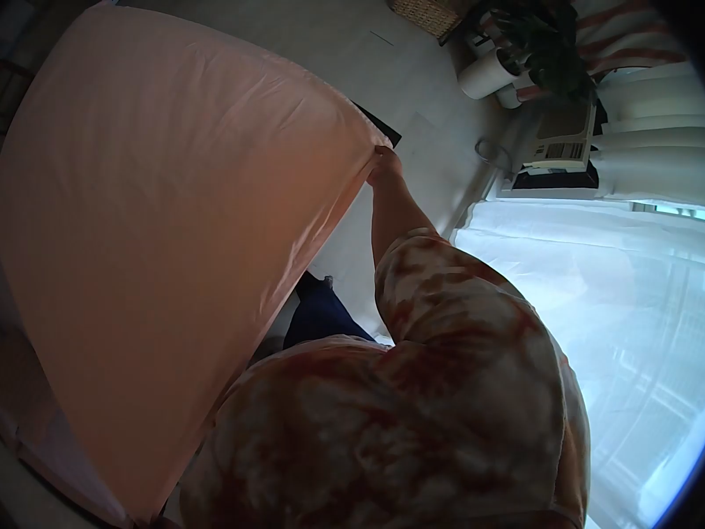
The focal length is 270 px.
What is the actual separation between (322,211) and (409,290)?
11.26 inches

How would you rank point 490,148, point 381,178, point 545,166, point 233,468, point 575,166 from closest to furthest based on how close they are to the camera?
point 233,468 → point 381,178 → point 575,166 → point 545,166 → point 490,148

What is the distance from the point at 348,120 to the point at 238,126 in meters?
0.27

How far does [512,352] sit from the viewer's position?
0.449ft

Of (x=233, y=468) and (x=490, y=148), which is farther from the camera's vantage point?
(x=490, y=148)

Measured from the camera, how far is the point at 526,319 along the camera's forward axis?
0.522ft

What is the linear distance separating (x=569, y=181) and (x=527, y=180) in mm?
262

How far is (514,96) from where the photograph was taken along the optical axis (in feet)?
3.59

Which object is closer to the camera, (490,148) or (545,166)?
(545,166)

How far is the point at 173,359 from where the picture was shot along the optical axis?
1.251 ft

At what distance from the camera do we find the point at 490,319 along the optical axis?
0.17 m

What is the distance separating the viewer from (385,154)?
1.795 ft

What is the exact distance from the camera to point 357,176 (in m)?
0.53

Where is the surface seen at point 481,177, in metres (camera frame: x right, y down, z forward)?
(0.703, -0.462, 1.288)

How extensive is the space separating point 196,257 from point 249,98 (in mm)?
407

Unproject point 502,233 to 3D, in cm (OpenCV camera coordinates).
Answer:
(59.2, -12.0, 94.9)

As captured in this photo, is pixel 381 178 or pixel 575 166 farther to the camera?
pixel 575 166

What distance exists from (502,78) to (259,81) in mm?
1216

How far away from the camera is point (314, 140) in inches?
22.44

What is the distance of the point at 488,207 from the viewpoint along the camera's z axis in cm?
113.7

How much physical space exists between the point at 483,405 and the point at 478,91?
155.4cm

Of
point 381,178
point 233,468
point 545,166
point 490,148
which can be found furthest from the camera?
point 490,148

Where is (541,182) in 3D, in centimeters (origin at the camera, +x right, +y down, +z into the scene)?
(88.2, -37.5, 98.6)
